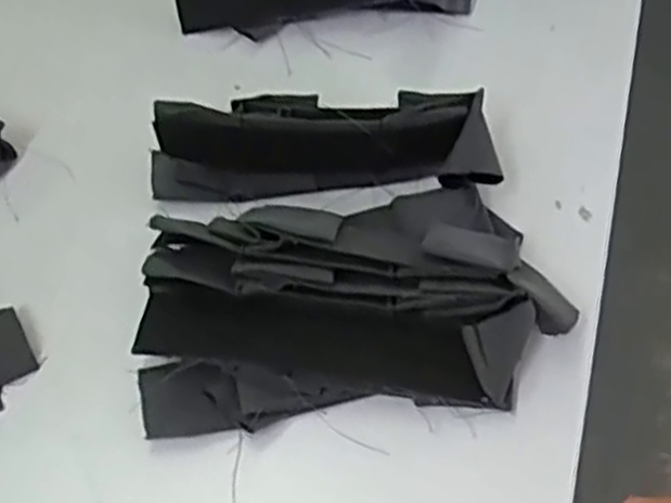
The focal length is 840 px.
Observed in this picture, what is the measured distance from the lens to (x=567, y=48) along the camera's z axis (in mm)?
661

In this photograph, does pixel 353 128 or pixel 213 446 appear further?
pixel 353 128

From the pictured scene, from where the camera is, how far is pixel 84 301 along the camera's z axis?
0.479 m

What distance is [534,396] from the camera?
0.437m

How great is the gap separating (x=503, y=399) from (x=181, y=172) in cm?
24.3

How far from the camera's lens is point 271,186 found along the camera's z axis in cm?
52.5

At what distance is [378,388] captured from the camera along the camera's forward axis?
429mm

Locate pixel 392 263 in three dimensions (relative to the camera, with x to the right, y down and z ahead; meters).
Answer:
(0.030, 0.006, 0.435)

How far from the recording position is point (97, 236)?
517 millimetres

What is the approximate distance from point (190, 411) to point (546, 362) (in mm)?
188

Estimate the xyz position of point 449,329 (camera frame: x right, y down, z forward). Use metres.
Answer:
(0.059, 0.040, 0.433)

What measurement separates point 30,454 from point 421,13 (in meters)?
0.405

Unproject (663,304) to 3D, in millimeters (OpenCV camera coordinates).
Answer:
(523, 84, 1330)

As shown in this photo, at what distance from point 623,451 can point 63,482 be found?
966 mm

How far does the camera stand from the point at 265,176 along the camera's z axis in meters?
0.525

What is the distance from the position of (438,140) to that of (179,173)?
0.538 feet

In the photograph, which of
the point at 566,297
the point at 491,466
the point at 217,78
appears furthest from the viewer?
the point at 217,78

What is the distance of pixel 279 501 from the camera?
405 millimetres

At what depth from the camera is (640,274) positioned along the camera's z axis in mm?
1354

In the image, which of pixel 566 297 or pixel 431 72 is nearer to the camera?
pixel 566 297

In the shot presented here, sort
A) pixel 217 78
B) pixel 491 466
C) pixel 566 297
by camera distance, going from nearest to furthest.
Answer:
pixel 491 466 < pixel 566 297 < pixel 217 78

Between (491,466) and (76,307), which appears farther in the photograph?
(76,307)

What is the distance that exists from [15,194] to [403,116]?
255 millimetres
